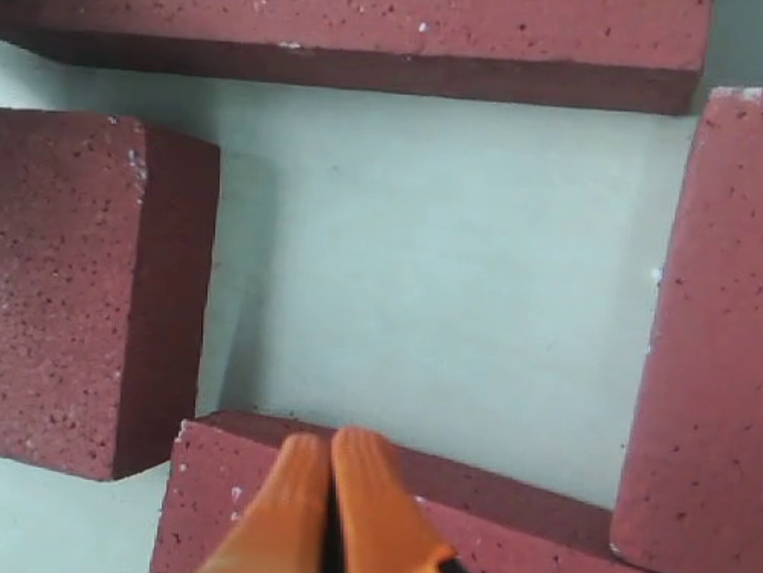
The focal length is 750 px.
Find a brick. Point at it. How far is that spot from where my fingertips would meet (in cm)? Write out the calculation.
Where the fingertips would meet: at (334, 488), depth ~ 12.0 cm
Brick: at (32, 245), depth ~ 25.3 cm
Ahead = object depth - fingertip depth = 25.3 - 12.0 = 13.3 cm
Right of the fingertips ~ -10.2 cm
Down from the fingertips ~ -4.6 cm
Straight-line distance = sqrt(ahead**2 + right**2 + down**2) = sqrt(13.3**2 + (-10.2)**2 + (-4.6)**2) = 17.4 cm
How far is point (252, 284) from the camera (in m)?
0.28
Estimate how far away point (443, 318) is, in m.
0.25
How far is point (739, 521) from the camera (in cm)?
17.7
